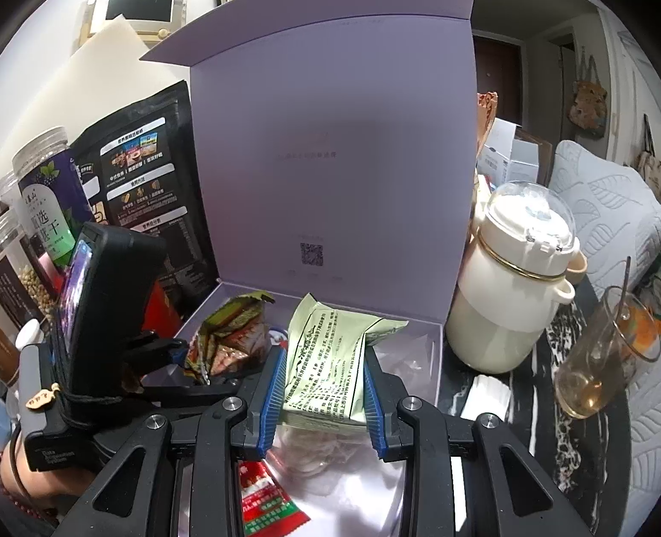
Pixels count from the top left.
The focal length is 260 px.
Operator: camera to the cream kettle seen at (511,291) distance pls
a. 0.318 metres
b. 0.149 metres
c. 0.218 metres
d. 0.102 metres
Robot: b.
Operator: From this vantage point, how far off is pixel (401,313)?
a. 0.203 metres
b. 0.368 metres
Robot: a.
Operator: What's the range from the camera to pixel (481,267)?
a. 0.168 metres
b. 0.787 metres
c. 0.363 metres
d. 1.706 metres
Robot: a.
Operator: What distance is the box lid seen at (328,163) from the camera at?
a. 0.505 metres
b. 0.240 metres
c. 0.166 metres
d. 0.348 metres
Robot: c.
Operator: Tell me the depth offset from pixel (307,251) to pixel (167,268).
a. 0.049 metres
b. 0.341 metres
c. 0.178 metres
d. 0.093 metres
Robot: a.
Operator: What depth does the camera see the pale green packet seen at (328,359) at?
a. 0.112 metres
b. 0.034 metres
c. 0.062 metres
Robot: a.
